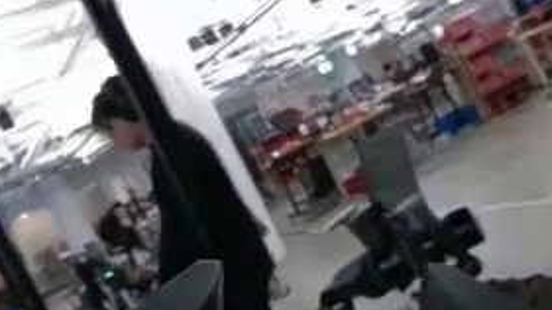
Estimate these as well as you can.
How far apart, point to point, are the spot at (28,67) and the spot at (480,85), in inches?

152.6 inches

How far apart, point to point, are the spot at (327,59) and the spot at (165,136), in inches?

187.2 inches

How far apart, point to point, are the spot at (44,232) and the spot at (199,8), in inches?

87.6 inches

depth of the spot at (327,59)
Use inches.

218.7 inches

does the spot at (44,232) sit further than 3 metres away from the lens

yes

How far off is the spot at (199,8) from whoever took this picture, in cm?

540.7 centimetres

